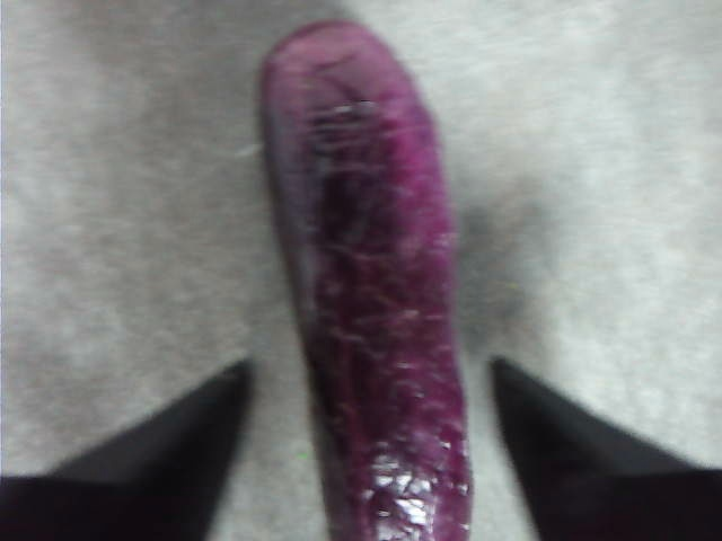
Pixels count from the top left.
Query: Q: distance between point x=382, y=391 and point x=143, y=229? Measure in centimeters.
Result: Best guess: 7.8 cm.
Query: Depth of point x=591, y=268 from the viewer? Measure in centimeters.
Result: Approximately 15.5 cm.
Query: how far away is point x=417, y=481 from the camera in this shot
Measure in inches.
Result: It's about 4.5 in away.
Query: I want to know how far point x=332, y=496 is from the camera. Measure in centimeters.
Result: Estimated at 11.8 cm.
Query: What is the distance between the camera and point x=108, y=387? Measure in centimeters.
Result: 13.6 cm or so.
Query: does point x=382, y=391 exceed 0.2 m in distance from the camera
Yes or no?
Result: No.
